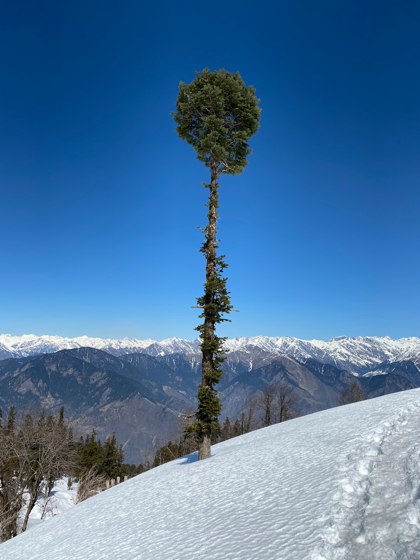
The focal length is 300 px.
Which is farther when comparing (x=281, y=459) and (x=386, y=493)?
(x=281, y=459)

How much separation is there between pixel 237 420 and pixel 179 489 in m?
68.8

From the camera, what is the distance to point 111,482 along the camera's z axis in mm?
37875

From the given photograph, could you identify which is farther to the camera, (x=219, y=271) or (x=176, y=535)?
(x=219, y=271)

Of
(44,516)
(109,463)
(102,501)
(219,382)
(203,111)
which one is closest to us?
(102,501)

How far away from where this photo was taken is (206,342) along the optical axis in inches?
548

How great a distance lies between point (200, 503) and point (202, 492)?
0.93 m

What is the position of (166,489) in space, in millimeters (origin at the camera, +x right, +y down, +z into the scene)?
(-1366, 6584, 9516)

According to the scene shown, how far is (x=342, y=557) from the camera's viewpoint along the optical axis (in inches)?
141

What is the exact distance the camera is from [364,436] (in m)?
7.46

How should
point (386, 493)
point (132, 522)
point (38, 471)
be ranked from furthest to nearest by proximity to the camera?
point (38, 471) → point (132, 522) → point (386, 493)

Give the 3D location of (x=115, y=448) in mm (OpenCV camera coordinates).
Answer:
(-21714, 38905, 69562)

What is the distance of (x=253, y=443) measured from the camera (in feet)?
44.3

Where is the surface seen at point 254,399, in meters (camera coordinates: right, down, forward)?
(8.47, 22.67, 57.47)

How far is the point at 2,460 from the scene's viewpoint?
21.6m

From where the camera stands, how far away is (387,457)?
596 cm

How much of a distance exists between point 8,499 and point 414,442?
28846 mm

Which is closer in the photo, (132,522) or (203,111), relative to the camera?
(132,522)

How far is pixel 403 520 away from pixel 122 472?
86524mm

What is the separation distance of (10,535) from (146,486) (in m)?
17.1

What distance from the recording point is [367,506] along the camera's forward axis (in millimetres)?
4449

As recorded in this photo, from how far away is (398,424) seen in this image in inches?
312

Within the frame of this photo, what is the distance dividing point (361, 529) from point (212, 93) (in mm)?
17702
